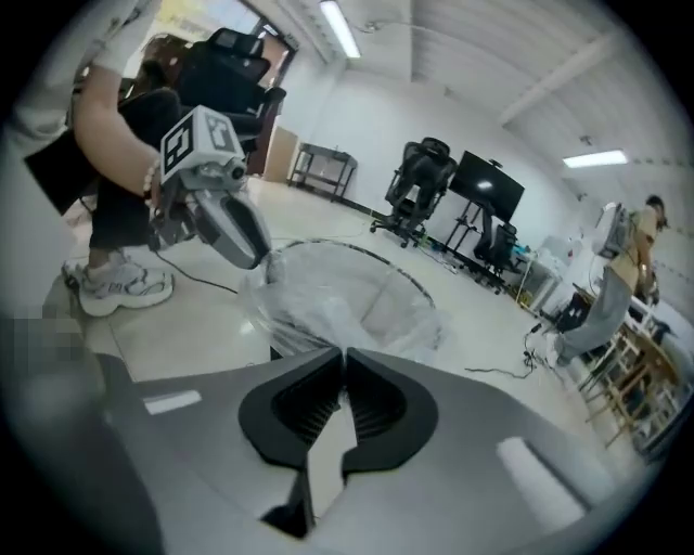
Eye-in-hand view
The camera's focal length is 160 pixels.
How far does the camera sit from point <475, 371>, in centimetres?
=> 47.1 centimetres or so.
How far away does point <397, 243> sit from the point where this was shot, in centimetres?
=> 178.2 centimetres or so.
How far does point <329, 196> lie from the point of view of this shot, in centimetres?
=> It's 311.9 centimetres away.
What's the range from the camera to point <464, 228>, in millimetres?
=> I'd say 2469 millimetres.
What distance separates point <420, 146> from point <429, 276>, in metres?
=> I get 1.165 metres.
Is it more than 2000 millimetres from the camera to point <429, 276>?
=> no
